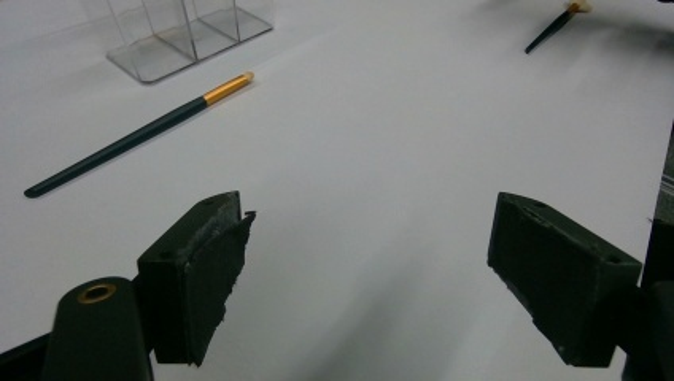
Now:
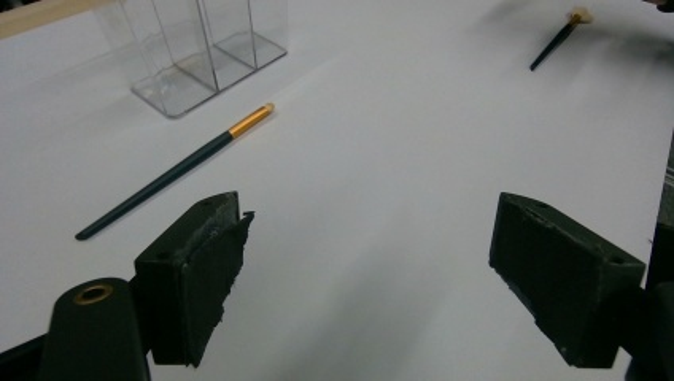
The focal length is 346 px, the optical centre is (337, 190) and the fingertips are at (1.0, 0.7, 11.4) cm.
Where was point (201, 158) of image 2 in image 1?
[172, 122]
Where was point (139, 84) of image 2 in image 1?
[114, 52]
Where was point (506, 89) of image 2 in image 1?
[501, 72]
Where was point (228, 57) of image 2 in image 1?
[211, 30]
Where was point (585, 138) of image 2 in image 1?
[582, 123]
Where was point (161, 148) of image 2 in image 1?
[131, 112]
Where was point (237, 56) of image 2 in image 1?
[221, 29]
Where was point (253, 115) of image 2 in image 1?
[231, 82]
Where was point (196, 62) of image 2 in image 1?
[177, 34]
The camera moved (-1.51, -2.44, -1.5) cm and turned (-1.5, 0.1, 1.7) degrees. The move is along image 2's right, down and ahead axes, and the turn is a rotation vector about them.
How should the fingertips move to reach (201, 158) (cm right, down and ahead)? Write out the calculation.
Match in image 1: (172, 122)
Lens distortion: small
Corrected for the turn = (172, 122) rotated by (1.5, -0.1, -1.7) degrees = (168, 117)
Parallax in y = 117 - 158 = -41 px
Pixels from centre = 117 - 190 = -73 px
Depth = (focal length * move down - pixels from centre * move ahead) / parallax = (346 * (-2.44) - (-73) * (-1.5)) / (-41) = (-844.24 - 109.5) / (-41) = -953.74 / (-41) = 23.3 cm
Right of the camera = (x - centre x) * depth / focal length = (201 - 337) * 23.3 / 346 = -9.2 cm
Down from the camera = (y - centre y) * depth / focal length = (158 - 190) * 23.3 / 346 = -2.2 cm
Offset = (right, down, depth) - fingertips = (-9.2, -2.2, 23.3) - (1.0, 0.7, 11.4) = (-10.2, -2.9, 11.9) cm
Between the fingers? no
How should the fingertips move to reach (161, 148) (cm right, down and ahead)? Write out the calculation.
Match in image 1: (131, 112)
Lens distortion: small
Corrected for the turn = (131, 112) rotated by (1.5, -0.1, -1.7) degrees = (127, 109)
Parallax in y = 109 - 148 = -39 px
Pixels from centre = 109 - 190 = -81 px
Depth = (focal length * move down - pixels from centre * move ahead) / parallax = (346 * (-2.44) - (-81) * (-1.5)) / (-39) = (-844.24 - 121.5) / (-39) = -965.74 / (-39) = 24.8 cm
Right of the camera = (x - centre x) * depth / focal length = (161 - 337) * 24.8 / 346 = -12.6 cm
Down from the camera = (y - centre y) * depth / focal length = (148 - 190) * 24.8 / 346 = -3.0 cm
Offset = (right, down, depth) - fingertips = (-12.6, -3.0, 24.8) - (1.0, 0.7, 11.4) = (-13.6, -3.7, 13.4) cm
Between the fingers? no
